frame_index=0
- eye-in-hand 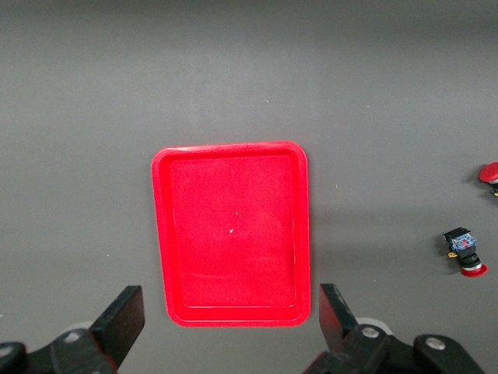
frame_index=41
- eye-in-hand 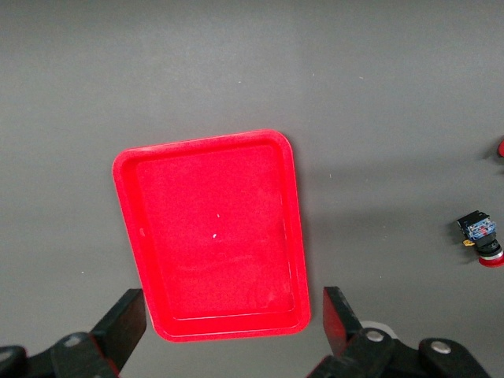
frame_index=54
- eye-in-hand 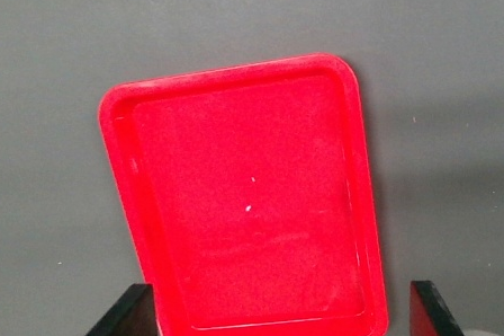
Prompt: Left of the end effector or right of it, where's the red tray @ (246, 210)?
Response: left

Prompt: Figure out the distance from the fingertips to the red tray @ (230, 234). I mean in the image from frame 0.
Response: 15.4 inches

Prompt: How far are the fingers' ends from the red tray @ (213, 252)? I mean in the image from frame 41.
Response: 13.5 inches

